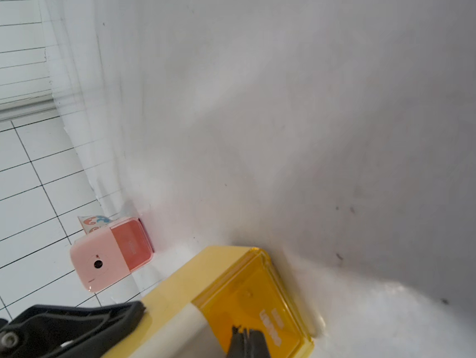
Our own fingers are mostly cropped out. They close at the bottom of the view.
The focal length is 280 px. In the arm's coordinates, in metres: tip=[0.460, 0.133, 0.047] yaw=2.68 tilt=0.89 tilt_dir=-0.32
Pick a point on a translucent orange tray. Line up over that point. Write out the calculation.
Translucent orange tray: at (258, 305)
Spot straight below the gripper: (310, 297)
Offset right in the picture: about -0.012 m
Offset up in the picture: about -0.003 m
Picture right, in the arm's axes = (cos(yaw), sin(yaw)) = (cos(2.68), sin(2.68)) = (-0.895, 0.445)
Picture up, in the arm's axes = (-sin(yaw), cos(yaw)) = (-0.445, -0.895)
Move = offset right * picture right + offset up * picture up = -0.012 * (-0.895, 0.445) + (-0.003) * (-0.445, -0.895) = (0.012, -0.003) m
Target = tip + move = (0.460, 0.133) + (0.012, -0.003) = (0.472, 0.130) m
Distance to move = sqrt(0.012^2 + (-0.003)^2) = 0.012 m
Lined up to begin with (within 0.02 m)? 0.012 < 0.02, so yes
